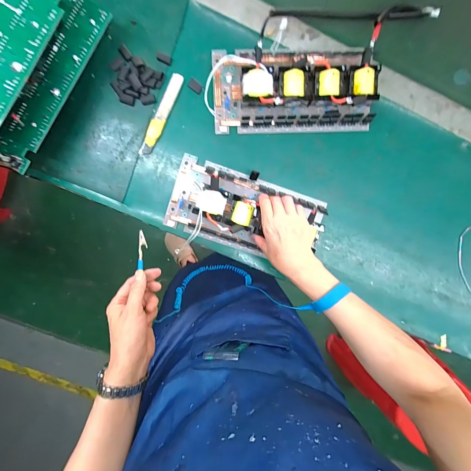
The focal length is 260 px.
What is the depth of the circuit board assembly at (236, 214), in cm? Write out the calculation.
Edges: (173, 186), (323, 231)
Physical span ≈ 28.9 cm
Span in the image = √((323 - 173)² + (231 - 186)²) = 157 px
Depth = focal length × physical span / span in the image = 260 × 28.9 / 157 = 47.9 cm
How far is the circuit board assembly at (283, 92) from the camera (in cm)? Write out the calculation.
Edges: (208, 88), (377, 88)
Physical span ≈ 29.3 cm
Span in the image = 377 - 208 = 169 px
Depth = focal length × physical span / span in the image = 260 × 29.3 / 169 = 45.1 cm
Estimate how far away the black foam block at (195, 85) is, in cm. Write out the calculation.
Edges: (189, 81), (201, 91)
Physical span ≈ 2.9 cm
Span in the image = √((201 - 189)² + (91 - 81)²) = 16 px
Depth = focal length × physical span / span in the image = 260 × 2.9 / 16 = 47.1 cm
